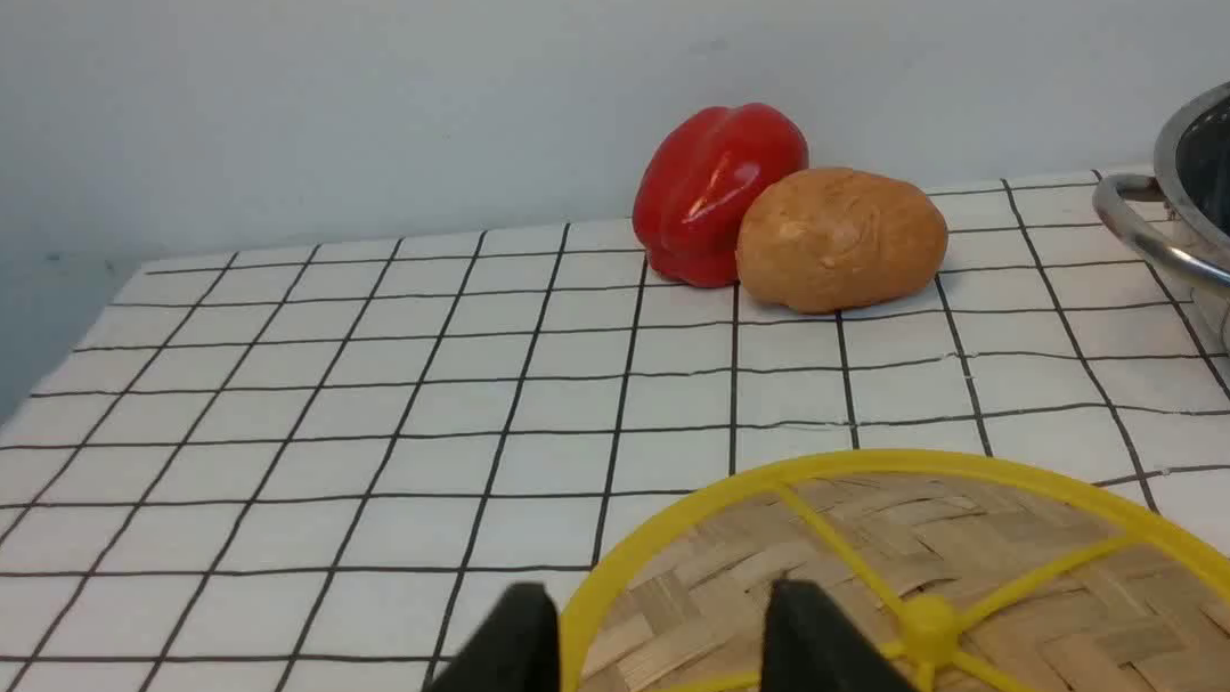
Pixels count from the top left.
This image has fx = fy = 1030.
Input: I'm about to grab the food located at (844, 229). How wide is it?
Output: 0.058 m
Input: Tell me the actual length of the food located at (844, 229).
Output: 0.086 m
